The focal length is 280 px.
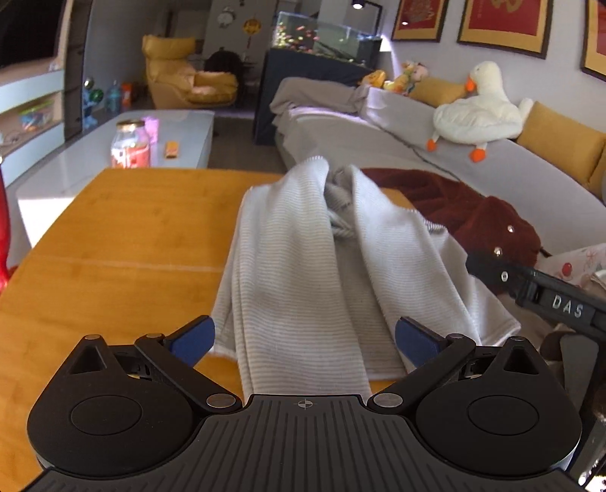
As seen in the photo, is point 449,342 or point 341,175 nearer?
point 449,342

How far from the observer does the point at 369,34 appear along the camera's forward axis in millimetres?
1989

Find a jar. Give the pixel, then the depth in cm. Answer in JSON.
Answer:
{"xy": [131, 146], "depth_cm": 60.7}

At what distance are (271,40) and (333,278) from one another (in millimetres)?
2433

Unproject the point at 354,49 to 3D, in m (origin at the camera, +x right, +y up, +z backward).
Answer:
(0.464, 1.848, -2.102)

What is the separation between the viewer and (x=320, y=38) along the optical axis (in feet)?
6.45

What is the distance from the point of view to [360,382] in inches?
7.26

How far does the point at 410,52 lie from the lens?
5.538ft

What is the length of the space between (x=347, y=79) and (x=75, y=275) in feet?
8.17

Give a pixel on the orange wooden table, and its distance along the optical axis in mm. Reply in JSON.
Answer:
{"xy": [125, 235], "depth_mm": 283}

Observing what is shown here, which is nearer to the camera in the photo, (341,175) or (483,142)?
(341,175)

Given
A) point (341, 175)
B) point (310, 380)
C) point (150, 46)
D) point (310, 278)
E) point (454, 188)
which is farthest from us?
point (150, 46)

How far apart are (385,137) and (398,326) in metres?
1.51

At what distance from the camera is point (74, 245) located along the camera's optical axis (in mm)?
247

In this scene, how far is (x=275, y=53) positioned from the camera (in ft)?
6.18

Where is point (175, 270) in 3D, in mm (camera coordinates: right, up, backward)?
(-126, -19, -259)

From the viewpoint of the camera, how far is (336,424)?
0.174ft

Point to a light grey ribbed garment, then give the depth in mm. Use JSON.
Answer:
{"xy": [303, 273], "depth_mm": 261}

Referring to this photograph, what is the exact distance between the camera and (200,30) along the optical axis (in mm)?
4250

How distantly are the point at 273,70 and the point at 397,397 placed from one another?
2437mm
